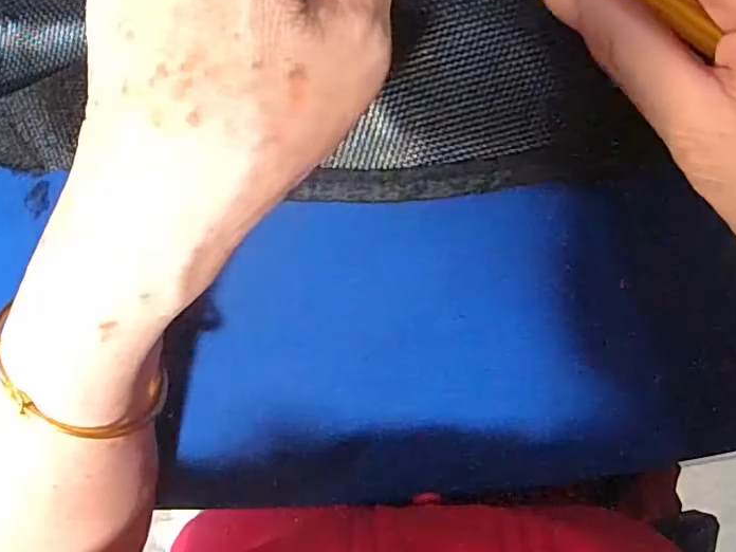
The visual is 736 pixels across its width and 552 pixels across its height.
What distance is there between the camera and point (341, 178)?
0.23m

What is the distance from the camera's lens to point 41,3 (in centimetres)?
20.4

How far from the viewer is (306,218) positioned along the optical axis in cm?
23.5

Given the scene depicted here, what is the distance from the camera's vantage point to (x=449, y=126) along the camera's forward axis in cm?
21.8

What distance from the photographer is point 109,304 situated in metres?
0.16

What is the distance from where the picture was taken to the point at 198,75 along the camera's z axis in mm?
138

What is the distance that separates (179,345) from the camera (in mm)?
253
